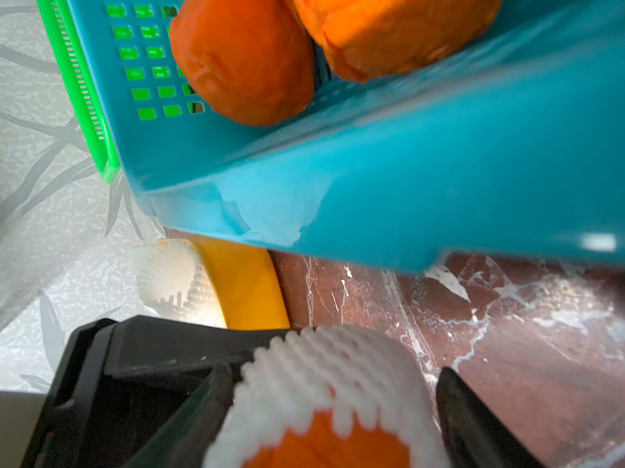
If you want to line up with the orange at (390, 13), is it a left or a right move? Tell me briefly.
The orange at (390, 13) lies to the gripper's right.
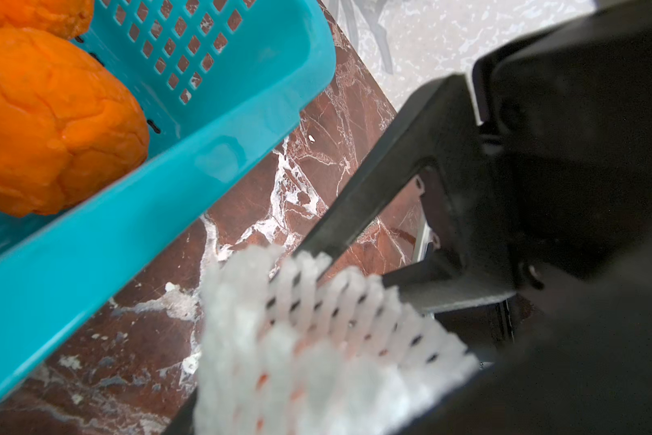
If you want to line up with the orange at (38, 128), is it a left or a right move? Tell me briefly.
The orange at (38, 128) lies to the gripper's left.
